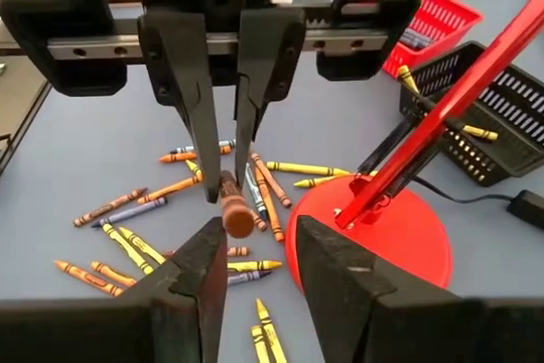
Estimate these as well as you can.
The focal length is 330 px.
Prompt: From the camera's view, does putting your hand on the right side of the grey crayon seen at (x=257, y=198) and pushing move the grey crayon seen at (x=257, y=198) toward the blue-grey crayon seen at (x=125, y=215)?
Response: yes

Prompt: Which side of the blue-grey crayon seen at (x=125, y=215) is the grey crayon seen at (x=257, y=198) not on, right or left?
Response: left

